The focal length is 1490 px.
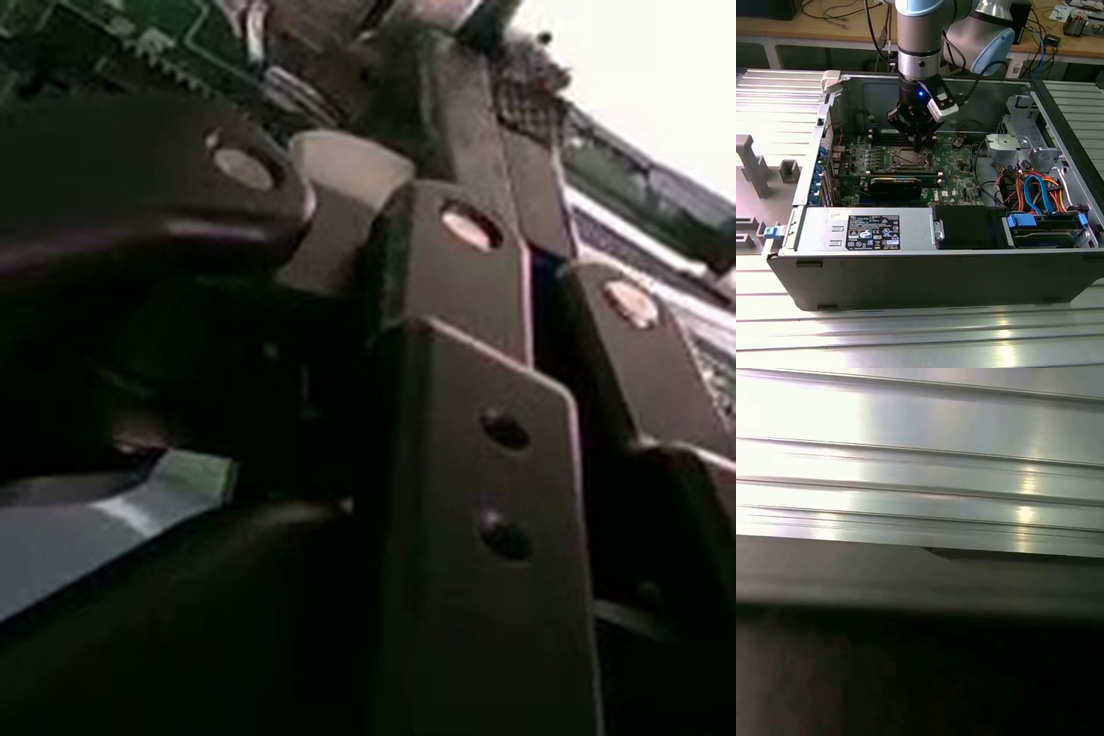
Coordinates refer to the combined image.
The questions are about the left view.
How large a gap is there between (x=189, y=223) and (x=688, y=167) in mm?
72

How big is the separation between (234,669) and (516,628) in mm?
15

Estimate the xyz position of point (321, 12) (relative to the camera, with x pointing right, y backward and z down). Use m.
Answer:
(-0.005, -0.150, -0.036)

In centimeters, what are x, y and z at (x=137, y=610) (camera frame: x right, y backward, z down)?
(-1.2, -8.0, 1.3)

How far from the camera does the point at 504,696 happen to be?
0.074m

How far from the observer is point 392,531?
3.23 inches

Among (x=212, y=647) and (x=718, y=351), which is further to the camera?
(x=718, y=351)

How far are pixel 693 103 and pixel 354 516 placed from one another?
0.257 ft

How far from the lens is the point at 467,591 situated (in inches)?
3.14

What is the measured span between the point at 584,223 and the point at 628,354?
49 mm

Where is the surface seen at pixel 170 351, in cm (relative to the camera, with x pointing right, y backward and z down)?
(-1.4, -10.9, -0.1)

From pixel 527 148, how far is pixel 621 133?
1.8 cm

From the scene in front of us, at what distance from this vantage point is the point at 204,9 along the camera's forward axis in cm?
15.4

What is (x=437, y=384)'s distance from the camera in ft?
0.310

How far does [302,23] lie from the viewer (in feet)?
0.495

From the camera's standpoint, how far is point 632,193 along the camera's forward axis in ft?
0.536

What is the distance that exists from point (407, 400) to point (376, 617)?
0.020m

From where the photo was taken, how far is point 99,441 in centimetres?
11.2

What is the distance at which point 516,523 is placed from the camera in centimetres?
8.7
